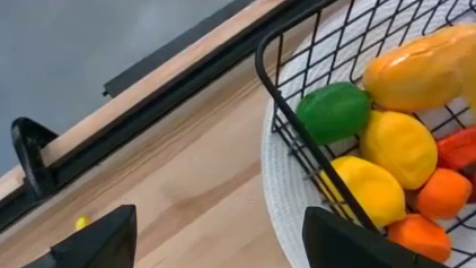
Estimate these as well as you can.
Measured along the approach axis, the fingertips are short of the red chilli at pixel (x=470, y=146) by 189 millimeters.
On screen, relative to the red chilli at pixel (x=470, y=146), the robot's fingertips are lower.
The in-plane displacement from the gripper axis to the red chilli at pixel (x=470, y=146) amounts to 218 millimeters to the right and 36 millimeters down.
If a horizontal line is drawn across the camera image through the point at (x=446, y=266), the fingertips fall above it.
